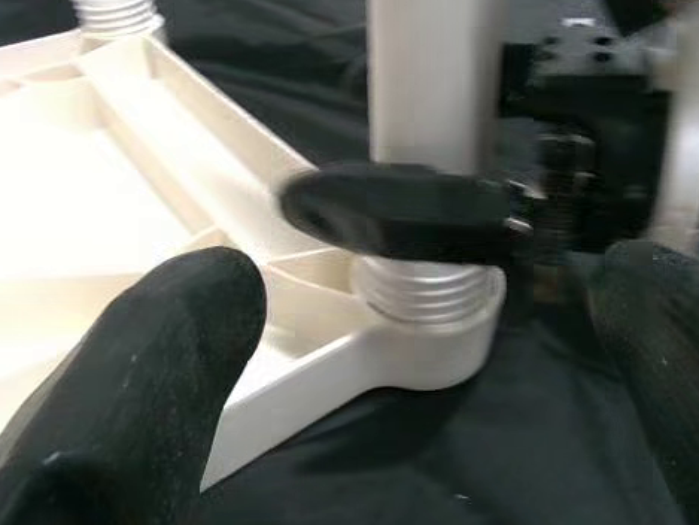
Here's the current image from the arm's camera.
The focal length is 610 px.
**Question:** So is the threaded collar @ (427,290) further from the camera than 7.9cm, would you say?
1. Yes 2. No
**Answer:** 1

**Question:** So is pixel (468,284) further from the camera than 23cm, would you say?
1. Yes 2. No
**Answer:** 2

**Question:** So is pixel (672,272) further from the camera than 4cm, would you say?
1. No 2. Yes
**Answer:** 2

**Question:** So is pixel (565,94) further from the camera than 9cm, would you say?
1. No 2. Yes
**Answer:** 2

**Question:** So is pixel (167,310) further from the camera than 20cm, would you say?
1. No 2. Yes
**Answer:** 1

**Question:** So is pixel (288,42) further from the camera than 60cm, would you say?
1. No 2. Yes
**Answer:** 1

